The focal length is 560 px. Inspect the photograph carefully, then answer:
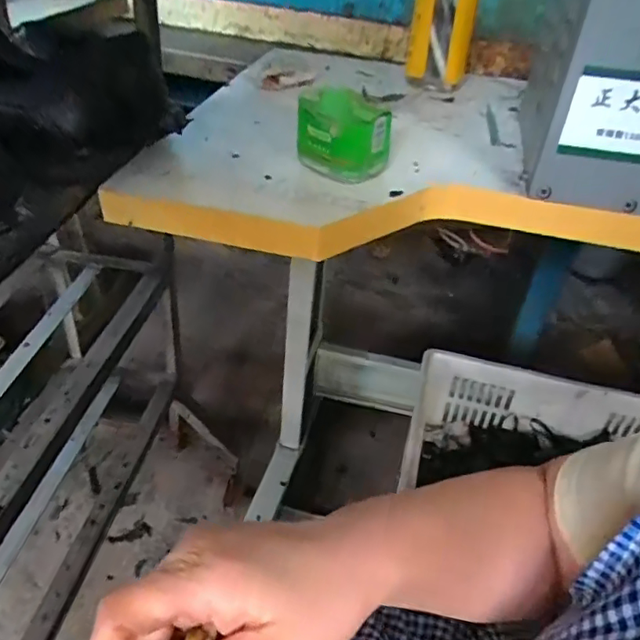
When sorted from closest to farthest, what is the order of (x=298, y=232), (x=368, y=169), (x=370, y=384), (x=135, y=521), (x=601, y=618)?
(x=601, y=618) → (x=298, y=232) → (x=368, y=169) → (x=135, y=521) → (x=370, y=384)

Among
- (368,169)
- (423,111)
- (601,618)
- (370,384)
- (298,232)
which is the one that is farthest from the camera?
(370,384)

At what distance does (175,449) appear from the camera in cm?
110.9

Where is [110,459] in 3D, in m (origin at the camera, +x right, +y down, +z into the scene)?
(-0.441, 0.293, 1.173)

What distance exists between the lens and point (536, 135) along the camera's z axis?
63.8 cm

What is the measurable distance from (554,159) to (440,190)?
0.109 metres

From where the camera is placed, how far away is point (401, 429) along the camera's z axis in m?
1.229

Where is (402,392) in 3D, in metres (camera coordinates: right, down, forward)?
(0.172, 0.151, 1.160)

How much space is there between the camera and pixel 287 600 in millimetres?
228

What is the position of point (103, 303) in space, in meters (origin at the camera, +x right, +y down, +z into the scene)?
(-0.364, -0.028, 0.936)

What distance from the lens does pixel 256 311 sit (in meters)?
1.282

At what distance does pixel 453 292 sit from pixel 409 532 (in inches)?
59.12

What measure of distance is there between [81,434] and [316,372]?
1.500 ft

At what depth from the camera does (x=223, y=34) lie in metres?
1.168

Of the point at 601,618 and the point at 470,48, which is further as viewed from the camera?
the point at 470,48

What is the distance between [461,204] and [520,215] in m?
0.064

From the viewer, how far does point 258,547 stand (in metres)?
0.237

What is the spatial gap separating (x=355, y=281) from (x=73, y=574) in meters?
1.283

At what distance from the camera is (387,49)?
3.759ft

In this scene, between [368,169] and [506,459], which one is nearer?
[368,169]

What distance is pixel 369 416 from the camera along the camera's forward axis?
4.005 ft

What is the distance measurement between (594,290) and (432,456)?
0.846 meters
